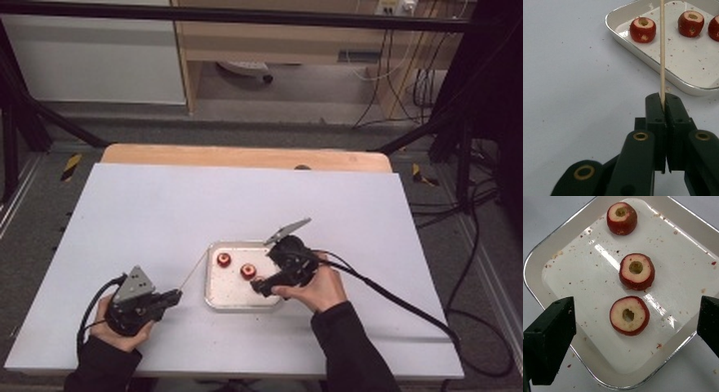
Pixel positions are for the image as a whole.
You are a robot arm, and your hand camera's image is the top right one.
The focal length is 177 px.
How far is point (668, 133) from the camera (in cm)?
8.1
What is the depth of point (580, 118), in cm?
14.2
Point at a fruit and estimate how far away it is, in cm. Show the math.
Pixel: (642, 30)
Edge pixels: (629, 30), (655, 30)
Apparent span = 655 - 629 = 26 px
True span ~ 2.8 cm
Depth = focal length * true span / apparent span = 177 * 2.8 / 26 = 19.1 cm
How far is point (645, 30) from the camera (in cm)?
18.4
